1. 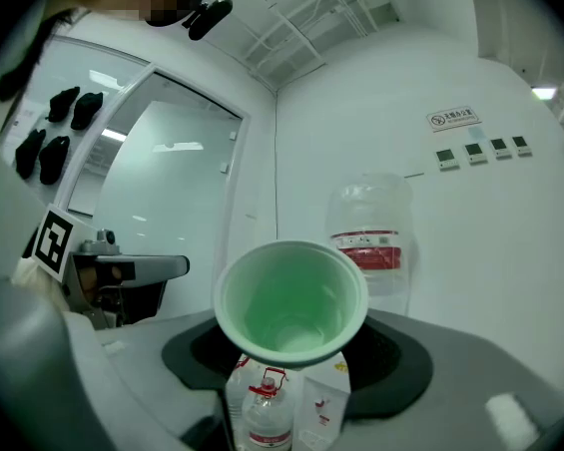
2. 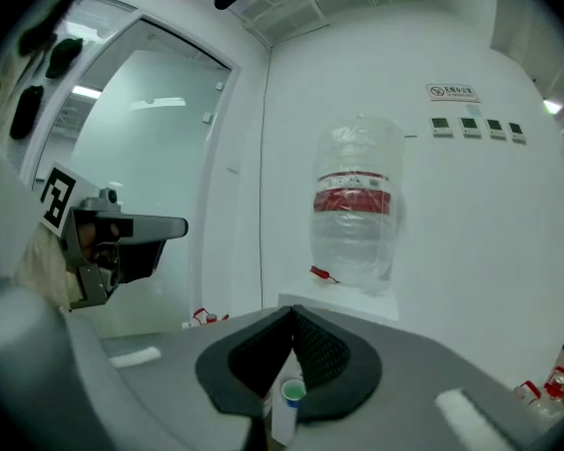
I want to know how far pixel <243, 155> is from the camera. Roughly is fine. 1067 mm
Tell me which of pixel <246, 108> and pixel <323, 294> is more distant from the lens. Pixel <246, 108>
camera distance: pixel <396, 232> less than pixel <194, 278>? Yep
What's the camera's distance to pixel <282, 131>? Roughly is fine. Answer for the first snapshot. 1222 mm
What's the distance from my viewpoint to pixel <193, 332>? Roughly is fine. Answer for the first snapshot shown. 58 mm
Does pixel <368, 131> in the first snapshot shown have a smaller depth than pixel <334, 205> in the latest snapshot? Nope
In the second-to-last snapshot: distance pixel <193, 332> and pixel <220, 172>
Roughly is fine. 1195 mm
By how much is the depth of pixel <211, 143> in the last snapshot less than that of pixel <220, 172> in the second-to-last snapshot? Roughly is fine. 184 mm
